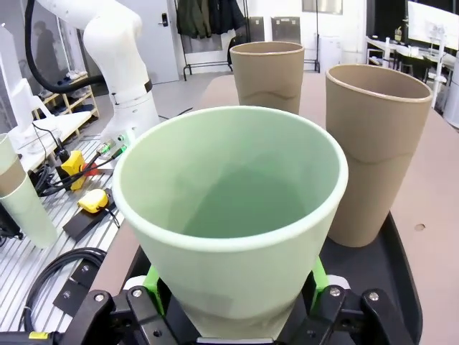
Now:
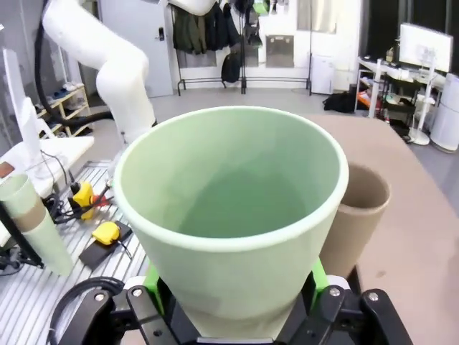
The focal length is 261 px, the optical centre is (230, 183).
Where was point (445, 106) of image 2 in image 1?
[457, 84]
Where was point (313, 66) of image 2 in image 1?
[321, 47]
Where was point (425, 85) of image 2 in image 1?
[436, 63]
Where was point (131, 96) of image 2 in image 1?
[120, 50]
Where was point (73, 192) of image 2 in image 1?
[62, 161]
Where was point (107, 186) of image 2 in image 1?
[99, 153]
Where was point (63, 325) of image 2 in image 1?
[40, 304]
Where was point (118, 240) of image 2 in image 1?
[106, 208]
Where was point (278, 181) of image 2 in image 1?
moved
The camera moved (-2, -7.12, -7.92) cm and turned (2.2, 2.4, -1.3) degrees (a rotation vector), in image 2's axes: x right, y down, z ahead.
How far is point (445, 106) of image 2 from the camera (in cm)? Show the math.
Match in image 1: (457, 84)
Lens distortion: too large to triangulate
Estimated depth ≈ 200.9 cm
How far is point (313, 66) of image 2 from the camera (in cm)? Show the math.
Match in image 1: (321, 47)
Lens distortion: too large to triangulate
Estimated depth ≈ 346.0 cm
